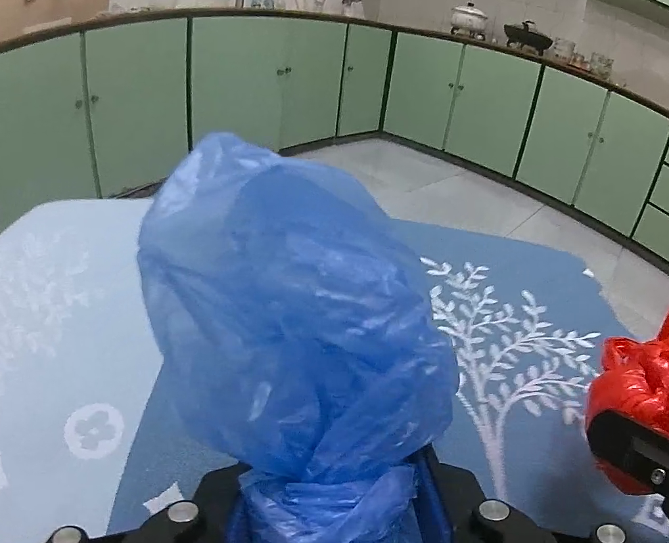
> which is deeper the spot at (x=96, y=106) or the spot at (x=215, y=351)
The spot at (x=96, y=106).
> What is the distance between the camera and the spot at (x=195, y=64)?
Around 137.3 cm.
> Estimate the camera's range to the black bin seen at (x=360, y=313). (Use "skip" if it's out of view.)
skip
> Locate a blue bag with one point. (Use "skip" if it's out of view.)
(x=292, y=318)
